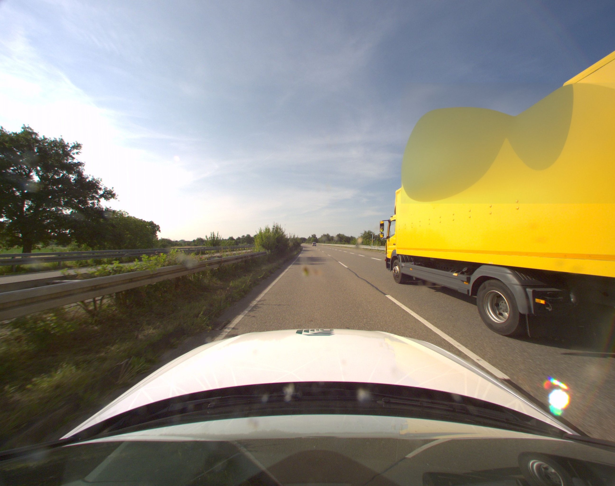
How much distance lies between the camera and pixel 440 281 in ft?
18.1

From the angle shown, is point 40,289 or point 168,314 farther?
point 168,314

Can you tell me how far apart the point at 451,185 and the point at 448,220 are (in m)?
0.73

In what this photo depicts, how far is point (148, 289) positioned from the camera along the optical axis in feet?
15.5

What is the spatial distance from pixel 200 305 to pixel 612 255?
20.1 ft

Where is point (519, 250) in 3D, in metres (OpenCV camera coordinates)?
(2.96, 0.12, 3.28)

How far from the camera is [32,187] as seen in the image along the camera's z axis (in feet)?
90.5

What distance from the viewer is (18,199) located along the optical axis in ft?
73.0

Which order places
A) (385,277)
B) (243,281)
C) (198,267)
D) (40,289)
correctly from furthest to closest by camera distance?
(385,277) > (243,281) > (198,267) > (40,289)

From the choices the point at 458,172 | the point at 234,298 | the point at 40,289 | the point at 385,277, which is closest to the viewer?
the point at 40,289

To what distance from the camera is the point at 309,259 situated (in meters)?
21.6

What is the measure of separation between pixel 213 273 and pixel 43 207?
36152 mm

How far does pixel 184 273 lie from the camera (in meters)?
6.00

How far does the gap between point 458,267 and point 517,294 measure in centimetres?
263

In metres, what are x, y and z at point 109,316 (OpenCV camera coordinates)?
(-3.40, 1.23, 3.86)

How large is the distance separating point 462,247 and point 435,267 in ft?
5.54

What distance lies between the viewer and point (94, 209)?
29124 mm

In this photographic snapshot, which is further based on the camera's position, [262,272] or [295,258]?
[295,258]

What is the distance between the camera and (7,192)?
81.2ft

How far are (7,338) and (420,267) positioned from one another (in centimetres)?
789

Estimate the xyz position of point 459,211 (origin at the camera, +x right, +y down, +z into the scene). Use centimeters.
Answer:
(300, -61, 466)

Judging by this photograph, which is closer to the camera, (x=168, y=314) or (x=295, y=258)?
(x=168, y=314)

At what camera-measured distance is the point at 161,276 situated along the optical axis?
16.9 feet
